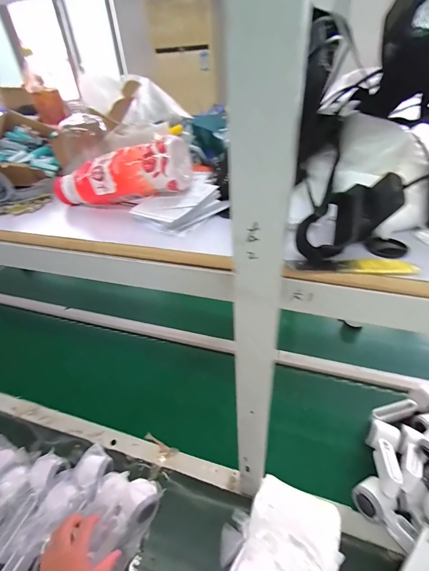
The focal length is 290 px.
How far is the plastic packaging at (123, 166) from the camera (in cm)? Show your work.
Endpoints: (53, 185), (191, 160)
Physical size ≈ 18.7 cm
Size in pixels = sqrt((191 - 53)^2 + (185 - 160)^2) = 140 px
Depth = focal length * physical size / size in pixels = 290 * 18.7 / 140 = 38.7 cm
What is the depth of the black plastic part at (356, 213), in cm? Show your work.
Endpoints: (295, 244), (404, 186)
Physical size ≈ 11.1 cm
Size in pixels = sqrt((404 - 295)^2 + (244 - 186)^2) = 123 px
Depth = focal length * physical size / size in pixels = 290 * 11.1 / 123 = 26.2 cm
